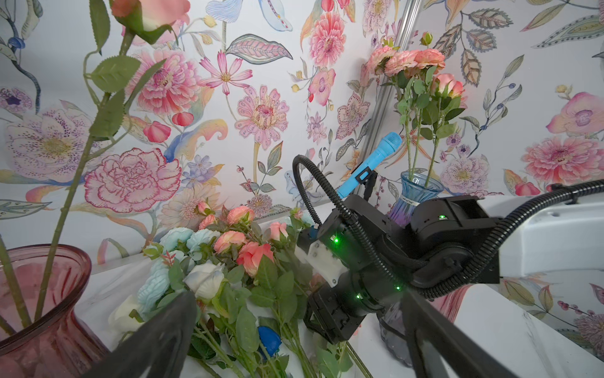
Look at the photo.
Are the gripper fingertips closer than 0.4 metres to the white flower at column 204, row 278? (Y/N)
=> Y
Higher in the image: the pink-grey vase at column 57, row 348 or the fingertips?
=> the fingertips
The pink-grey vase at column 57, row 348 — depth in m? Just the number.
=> 0.181
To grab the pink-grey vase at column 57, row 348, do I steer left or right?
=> left
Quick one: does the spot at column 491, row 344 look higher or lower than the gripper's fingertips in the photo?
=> lower
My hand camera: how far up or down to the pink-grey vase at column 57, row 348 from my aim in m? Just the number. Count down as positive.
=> +0.111
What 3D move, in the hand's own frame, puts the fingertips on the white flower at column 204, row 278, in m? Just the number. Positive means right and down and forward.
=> (-0.152, +0.192, +0.177)
